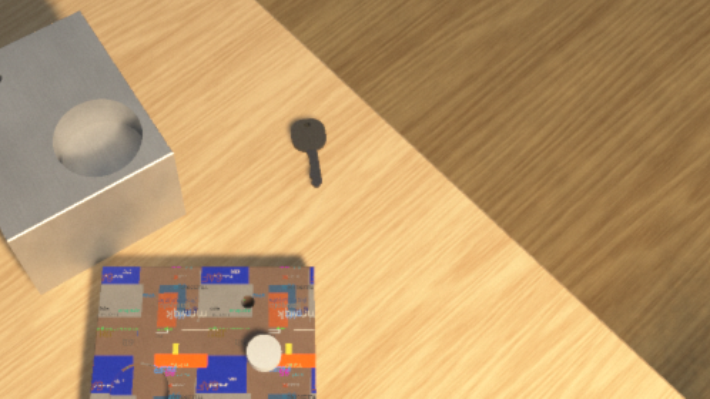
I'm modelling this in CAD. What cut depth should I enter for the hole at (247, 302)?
0.014 metres

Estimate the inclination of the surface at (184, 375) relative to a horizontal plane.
0 degrees

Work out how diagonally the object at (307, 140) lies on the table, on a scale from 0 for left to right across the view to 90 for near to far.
81 degrees

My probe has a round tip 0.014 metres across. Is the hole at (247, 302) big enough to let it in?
no

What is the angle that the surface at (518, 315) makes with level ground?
0 degrees

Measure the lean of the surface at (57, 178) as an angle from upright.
90 degrees

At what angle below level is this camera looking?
64 degrees

